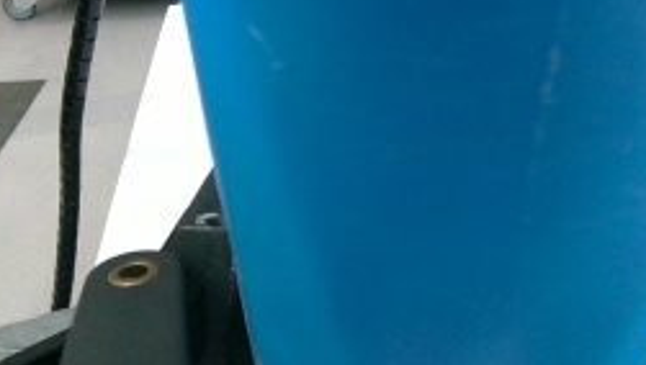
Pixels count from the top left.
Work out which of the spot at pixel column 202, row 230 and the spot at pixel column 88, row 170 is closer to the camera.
spot at pixel column 202, row 230

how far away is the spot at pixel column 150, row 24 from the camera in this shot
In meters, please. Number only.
1.89

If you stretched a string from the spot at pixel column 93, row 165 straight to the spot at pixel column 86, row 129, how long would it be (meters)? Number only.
0.16

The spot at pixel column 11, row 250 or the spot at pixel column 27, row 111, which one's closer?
spot at pixel column 11, row 250

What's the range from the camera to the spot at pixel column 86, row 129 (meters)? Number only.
1.47

